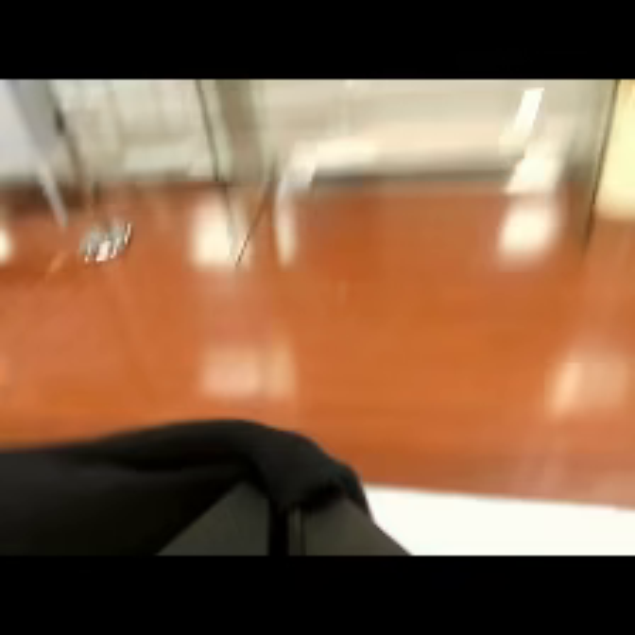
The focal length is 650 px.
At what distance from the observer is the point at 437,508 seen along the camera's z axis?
2.856ft
